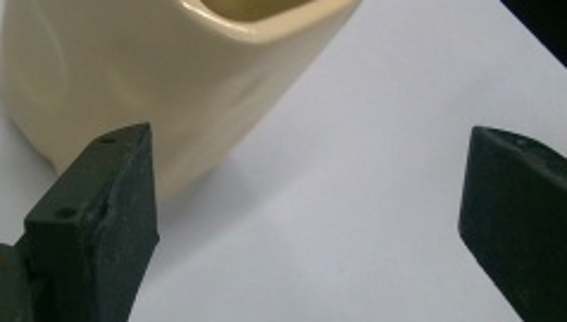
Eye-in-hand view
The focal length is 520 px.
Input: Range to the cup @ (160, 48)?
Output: I'd say 12.7 centimeters.
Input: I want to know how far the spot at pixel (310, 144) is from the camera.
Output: 28.3 centimeters from the camera.
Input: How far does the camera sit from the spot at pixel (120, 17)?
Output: About 12.8 centimeters.
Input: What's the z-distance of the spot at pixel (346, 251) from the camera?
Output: The spot at pixel (346, 251) sits about 25.7 centimeters away.
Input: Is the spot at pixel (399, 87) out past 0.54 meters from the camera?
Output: Nope.
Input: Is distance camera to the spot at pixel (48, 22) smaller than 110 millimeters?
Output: Nope.
